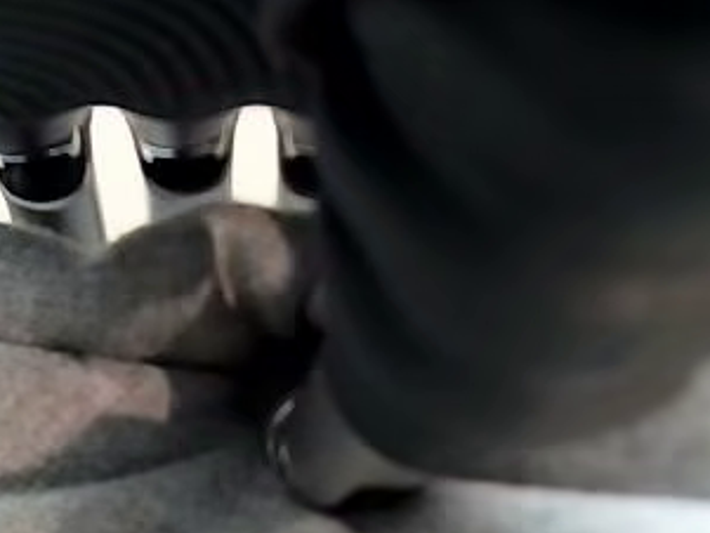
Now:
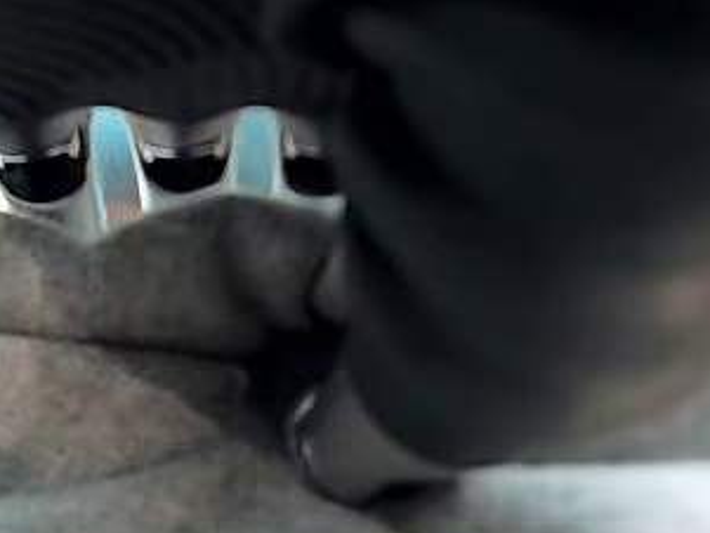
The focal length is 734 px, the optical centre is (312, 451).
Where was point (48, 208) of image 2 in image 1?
on the gripper
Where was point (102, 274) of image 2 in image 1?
moved
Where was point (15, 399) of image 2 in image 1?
moved
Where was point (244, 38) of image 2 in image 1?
on the gripper
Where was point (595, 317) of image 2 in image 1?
on the gripper
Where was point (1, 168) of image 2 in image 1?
on the gripper
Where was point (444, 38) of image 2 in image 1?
on the gripper
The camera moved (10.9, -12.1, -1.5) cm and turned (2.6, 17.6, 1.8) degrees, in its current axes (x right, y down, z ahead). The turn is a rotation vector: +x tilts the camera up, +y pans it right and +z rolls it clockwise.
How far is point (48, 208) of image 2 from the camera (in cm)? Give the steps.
Same point in image 1: it moves with the camera, so can't triangulate
Depth by eye ~ 10.3 cm
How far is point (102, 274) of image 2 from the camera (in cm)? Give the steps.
Same point in image 1: it moved, so can't triangulate
Depth by eye ~ 9.9 cm
